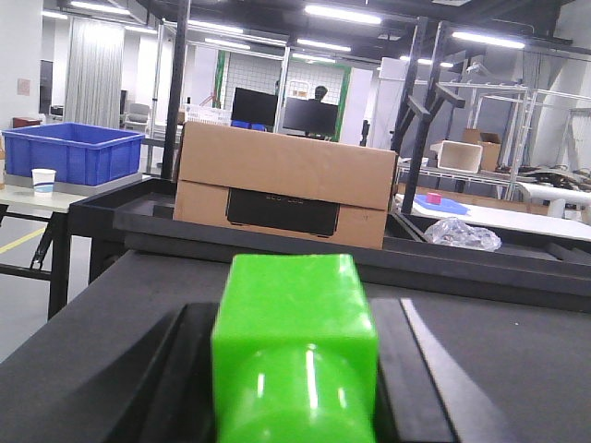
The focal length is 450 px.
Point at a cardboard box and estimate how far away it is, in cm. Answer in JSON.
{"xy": [285, 179], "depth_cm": 97.2}
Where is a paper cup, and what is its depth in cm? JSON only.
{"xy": [44, 181], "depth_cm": 139.2}
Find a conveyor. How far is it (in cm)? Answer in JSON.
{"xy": [517, 351], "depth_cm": 77.4}
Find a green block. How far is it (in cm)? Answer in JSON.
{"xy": [293, 331], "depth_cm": 8.1}
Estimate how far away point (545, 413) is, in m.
0.599
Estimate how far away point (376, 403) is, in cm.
7.9
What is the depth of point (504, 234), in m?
1.905
